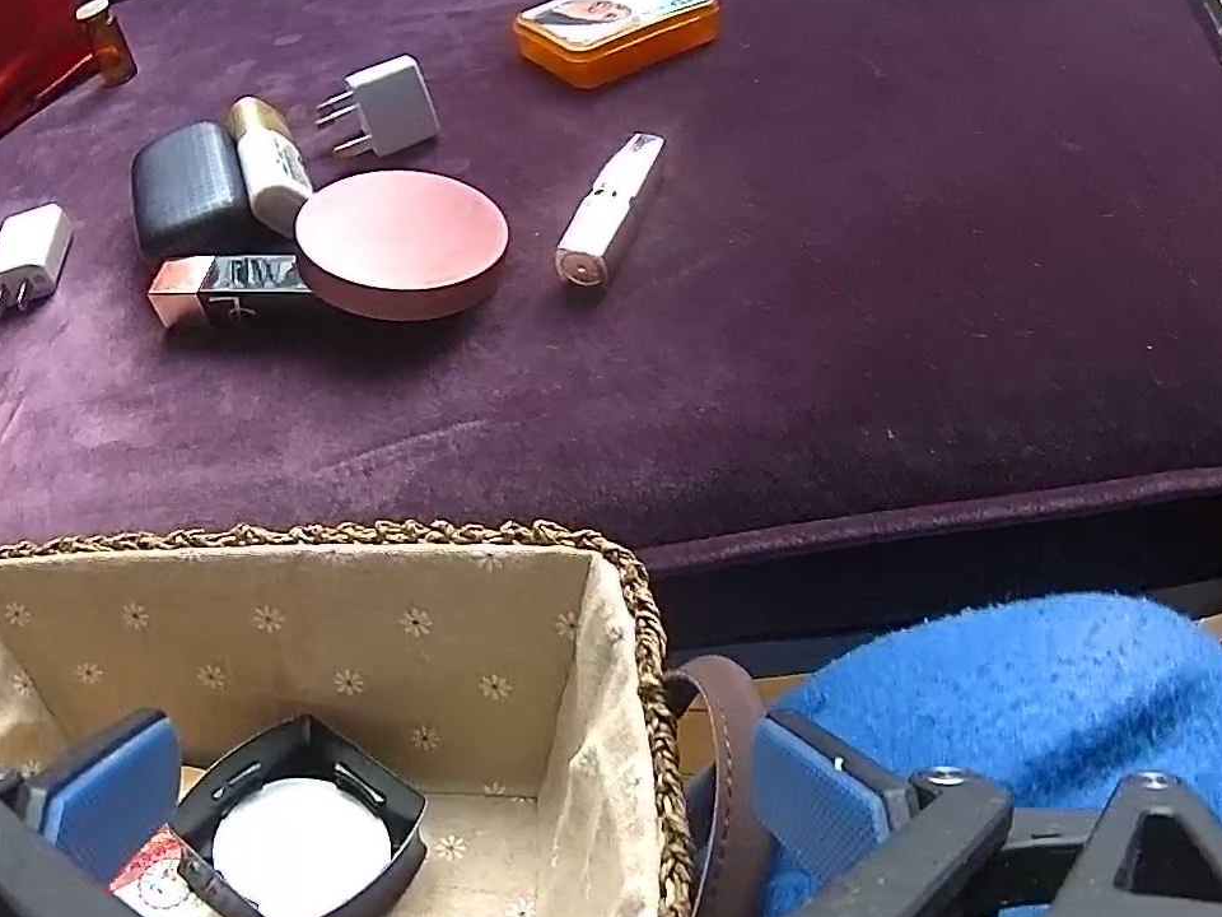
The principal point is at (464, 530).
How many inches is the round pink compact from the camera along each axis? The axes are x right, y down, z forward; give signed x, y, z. (-0.9, -3.4, 12.3)
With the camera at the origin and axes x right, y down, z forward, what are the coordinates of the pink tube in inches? (1.9, -3.9, 12.4)
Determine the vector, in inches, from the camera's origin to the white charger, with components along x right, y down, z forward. (-7.4, -4.0, 14.3)
